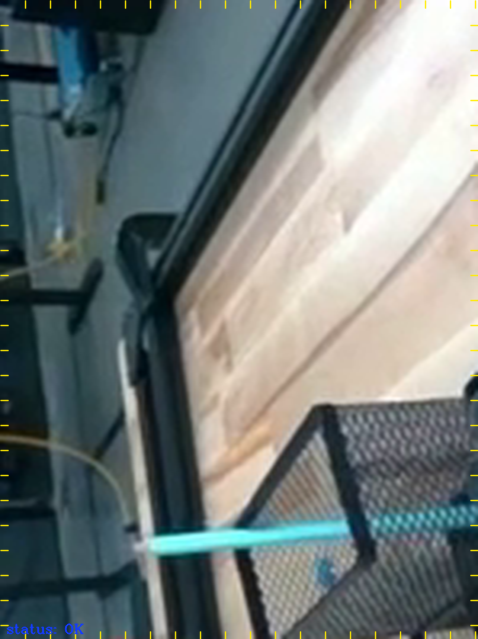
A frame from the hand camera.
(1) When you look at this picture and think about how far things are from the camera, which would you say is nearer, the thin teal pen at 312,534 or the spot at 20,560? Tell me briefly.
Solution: Going with the thin teal pen at 312,534.
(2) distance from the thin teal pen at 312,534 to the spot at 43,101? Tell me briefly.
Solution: About 515 centimetres apart.
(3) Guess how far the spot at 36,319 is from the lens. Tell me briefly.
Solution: Looks like 540 centimetres.
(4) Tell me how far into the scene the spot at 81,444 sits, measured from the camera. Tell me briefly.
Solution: The camera is 487 centimetres from the spot at 81,444.
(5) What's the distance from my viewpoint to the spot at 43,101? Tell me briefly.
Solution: 530 centimetres.
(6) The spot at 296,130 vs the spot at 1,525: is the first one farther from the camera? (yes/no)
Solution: no
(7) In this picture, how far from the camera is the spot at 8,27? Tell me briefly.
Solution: 527 centimetres or so.
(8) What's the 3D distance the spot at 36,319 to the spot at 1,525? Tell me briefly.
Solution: Looks like 111 centimetres.
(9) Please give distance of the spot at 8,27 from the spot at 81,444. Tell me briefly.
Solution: Around 196 centimetres, point to point.
